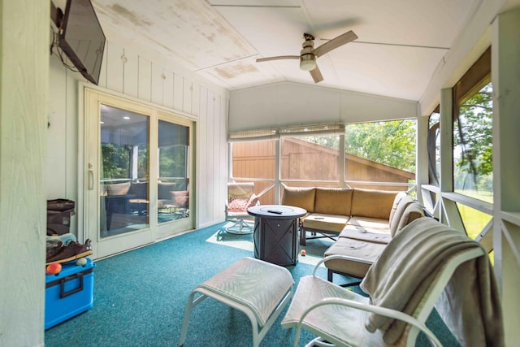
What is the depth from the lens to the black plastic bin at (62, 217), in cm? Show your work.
Edge pixels: (59, 198), (59, 235)
True span parallel to the image plane: about 38.5 cm
Span in the image = 235 - 198 = 37 px
Focal length: about 220 px
Distance from the camera = focal length * true span / span in the image = 220 * 38.5 / 37 = 228.9 cm
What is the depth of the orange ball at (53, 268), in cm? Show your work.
Edge pixels: (45, 268), (61, 268)
True span parallel to the image plane: about 12.2 cm
Span in the image = 61 - 45 = 16 px
Distance from the camera = focal length * true span / span in the image = 220 * 12.2 / 16 = 167.8 cm
